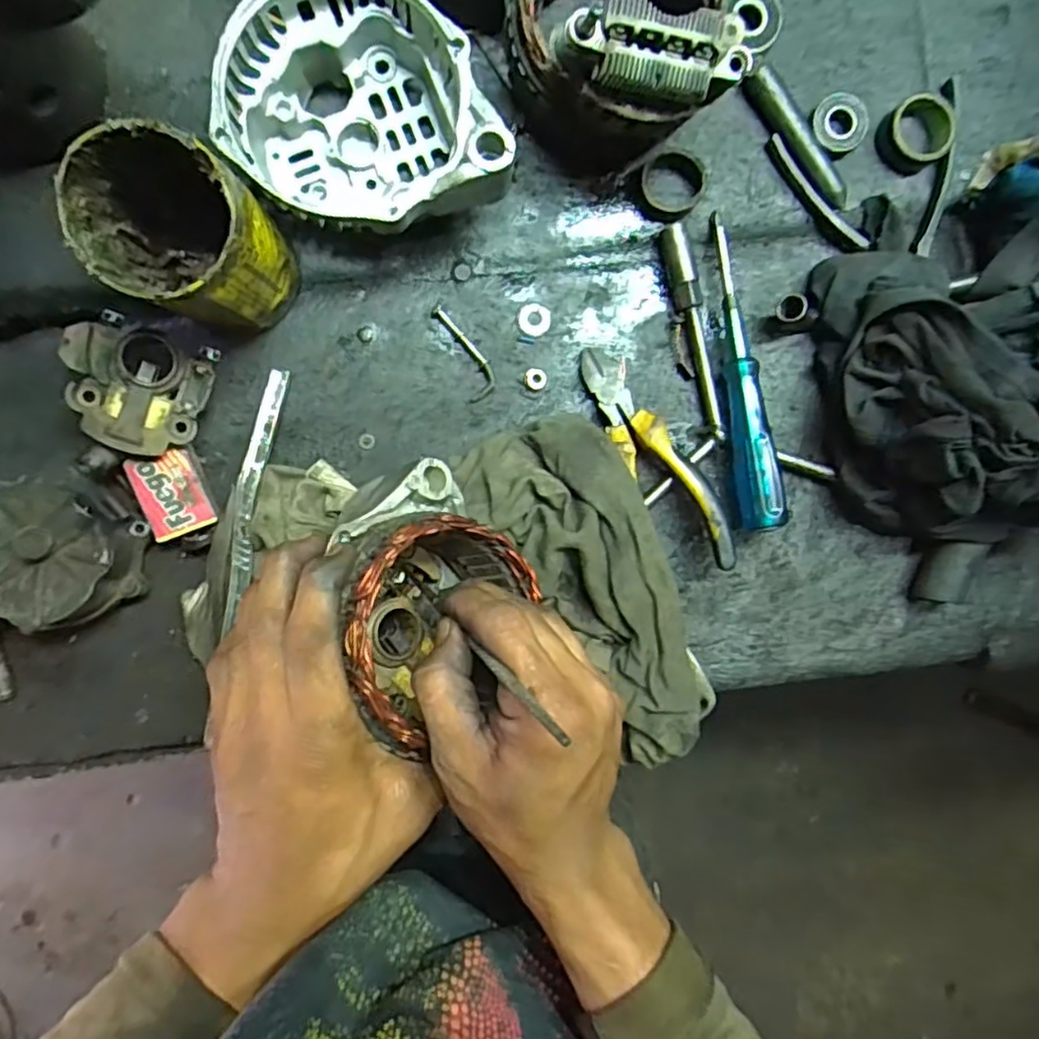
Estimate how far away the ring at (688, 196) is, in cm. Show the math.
Edges: (671, 150), (671, 223)
Real size ≈ 4.4 cm
Apparent size = 223 - 150 = 73 px
Focal length ≈ 660 px
Depth = focal length × real size / apparent size = 660 × 4.4 / 73 = 39.8 cm
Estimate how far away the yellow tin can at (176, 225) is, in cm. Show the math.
Edges: (53, 180), (298, 267)
Real size ≈ 13.4 cm
Apparent size = √((298 - 53)² + (267 - 180)²) = 260 px
Depth = focal length × real size / apparent size = 660 × 13.4 / 260 = 34.0 cm
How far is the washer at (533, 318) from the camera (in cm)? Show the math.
Edges: (533, 302), (533, 338)
Real size ≈ 2.2 cm
Apparent size = 338 - 302 = 36 px
Depth = focal length × real size / apparent size = 660 × 2.2 / 36 = 40.3 cm
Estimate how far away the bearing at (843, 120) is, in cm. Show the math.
Edges: (839, 92), (839, 156)
Real size ≈ 3.9 cm
Apparent size = 156 - 92 = 64 px
Depth = focal length × real size / apparent size = 660 × 3.9 / 64 = 40.2 cm
